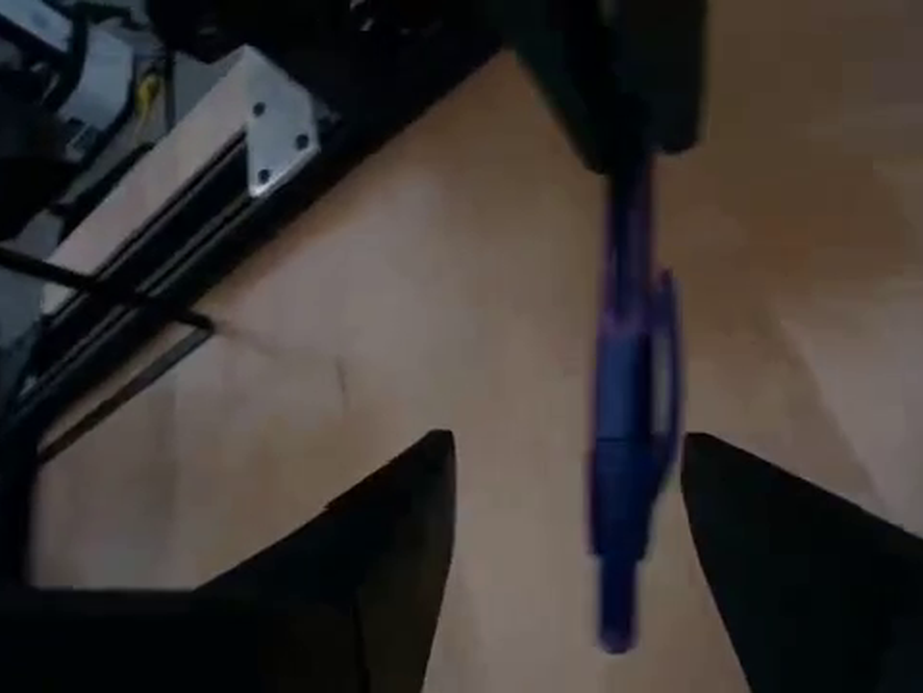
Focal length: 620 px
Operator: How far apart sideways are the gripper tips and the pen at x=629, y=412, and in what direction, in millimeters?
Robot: Something like 11 mm right.
